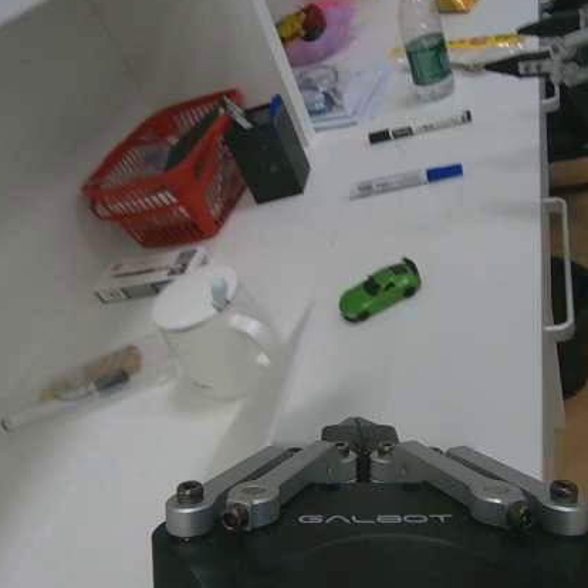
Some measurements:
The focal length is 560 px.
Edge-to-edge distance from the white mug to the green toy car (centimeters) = 7.2 centimeters
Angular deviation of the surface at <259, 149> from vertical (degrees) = 0°
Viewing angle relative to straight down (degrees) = 54°
